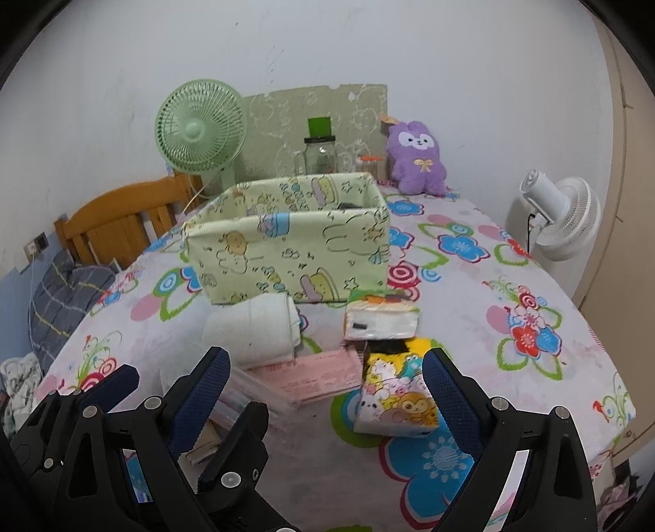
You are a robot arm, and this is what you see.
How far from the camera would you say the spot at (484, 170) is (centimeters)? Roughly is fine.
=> 60
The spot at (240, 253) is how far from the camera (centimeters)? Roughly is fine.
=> 22
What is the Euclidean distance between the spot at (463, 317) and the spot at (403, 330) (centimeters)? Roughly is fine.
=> 9
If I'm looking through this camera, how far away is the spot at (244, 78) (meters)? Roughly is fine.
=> 0.49
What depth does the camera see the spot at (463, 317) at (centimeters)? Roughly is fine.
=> 22
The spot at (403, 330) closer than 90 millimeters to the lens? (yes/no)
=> no
